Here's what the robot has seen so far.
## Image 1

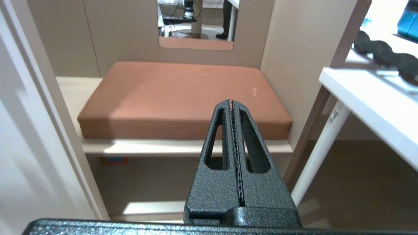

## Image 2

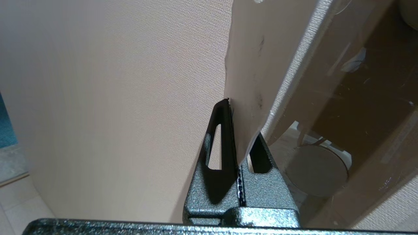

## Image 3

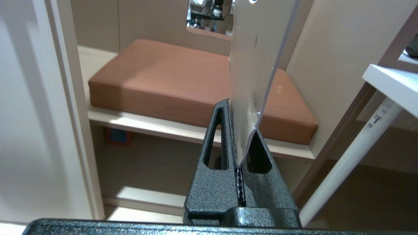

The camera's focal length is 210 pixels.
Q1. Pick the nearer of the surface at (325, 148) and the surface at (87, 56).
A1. the surface at (325, 148)

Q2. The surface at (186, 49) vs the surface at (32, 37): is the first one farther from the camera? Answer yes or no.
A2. yes

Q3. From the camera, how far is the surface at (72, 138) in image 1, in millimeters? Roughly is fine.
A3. 507 mm

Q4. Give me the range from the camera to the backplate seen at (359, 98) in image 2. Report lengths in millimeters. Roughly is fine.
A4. 103 mm

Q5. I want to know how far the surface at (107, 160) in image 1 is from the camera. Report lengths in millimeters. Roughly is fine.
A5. 1013 mm

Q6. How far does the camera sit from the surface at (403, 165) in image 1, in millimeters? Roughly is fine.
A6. 1270 mm

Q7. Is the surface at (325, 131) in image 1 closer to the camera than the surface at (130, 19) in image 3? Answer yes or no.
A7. yes

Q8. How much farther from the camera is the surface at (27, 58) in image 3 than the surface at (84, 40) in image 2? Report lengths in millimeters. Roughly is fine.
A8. 113 mm

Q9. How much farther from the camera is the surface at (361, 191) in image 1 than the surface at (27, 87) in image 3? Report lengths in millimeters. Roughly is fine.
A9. 674 mm

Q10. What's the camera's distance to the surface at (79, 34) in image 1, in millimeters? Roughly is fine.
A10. 886 mm

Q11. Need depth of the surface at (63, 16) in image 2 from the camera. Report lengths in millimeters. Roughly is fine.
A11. 290 mm

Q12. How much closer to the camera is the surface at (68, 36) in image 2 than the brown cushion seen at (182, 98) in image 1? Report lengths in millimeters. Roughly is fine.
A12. 437 mm

